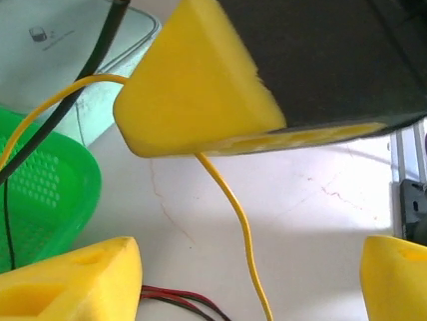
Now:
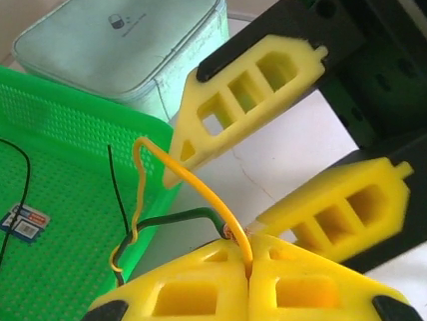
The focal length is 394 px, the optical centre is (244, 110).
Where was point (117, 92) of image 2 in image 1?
[27, 106]
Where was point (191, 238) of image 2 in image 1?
hidden
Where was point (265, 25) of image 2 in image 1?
moved
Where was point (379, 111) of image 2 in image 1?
moved
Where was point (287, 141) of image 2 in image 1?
[214, 181]
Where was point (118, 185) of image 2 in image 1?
[10, 217]
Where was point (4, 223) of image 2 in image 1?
out of view
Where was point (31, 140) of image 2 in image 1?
out of view
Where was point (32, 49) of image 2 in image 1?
out of view
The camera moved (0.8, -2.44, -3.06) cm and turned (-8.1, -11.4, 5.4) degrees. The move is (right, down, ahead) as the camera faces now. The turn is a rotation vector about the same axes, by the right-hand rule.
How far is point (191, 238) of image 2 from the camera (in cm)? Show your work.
Same point in image 1: hidden, so can't triangulate
Estimated depth ~ 44.2 cm
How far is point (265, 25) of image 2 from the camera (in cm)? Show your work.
Same point in image 1: it moved, so can't triangulate
Estimated depth ~ 12.3 cm
